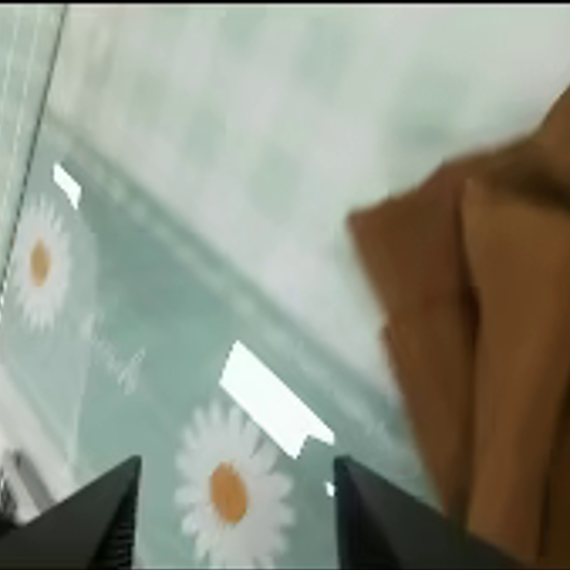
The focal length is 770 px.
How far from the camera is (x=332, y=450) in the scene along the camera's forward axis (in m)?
0.41

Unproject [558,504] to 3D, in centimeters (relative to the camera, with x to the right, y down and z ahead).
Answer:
(10.6, 8.6, 30.6)

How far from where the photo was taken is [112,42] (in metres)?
0.56

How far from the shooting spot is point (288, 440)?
1.429 feet

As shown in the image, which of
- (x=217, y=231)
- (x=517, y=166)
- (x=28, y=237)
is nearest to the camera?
(x=517, y=166)

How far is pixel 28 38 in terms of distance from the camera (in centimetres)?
67.7

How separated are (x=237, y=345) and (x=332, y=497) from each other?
11.1cm

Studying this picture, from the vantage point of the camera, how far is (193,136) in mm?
493

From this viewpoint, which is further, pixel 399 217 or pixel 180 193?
pixel 180 193

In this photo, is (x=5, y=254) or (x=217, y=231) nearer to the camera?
(x=217, y=231)

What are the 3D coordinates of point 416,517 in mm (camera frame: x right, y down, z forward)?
(26, 46, 154)

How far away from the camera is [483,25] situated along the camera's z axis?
33.4 cm

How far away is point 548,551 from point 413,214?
0.495 ft

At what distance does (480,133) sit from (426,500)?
16.8 cm

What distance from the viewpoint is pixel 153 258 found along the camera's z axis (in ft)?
1.76

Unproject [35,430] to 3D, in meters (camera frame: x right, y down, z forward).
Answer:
(-0.232, 0.135, 0.701)

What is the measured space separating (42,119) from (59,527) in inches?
22.89

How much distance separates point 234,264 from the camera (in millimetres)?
469

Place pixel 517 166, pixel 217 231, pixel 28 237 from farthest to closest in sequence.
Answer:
pixel 28 237 → pixel 217 231 → pixel 517 166

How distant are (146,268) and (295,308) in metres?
0.16

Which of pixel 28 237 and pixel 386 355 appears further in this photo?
pixel 28 237

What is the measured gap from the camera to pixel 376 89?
37.9 centimetres

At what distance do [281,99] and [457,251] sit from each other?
0.15m
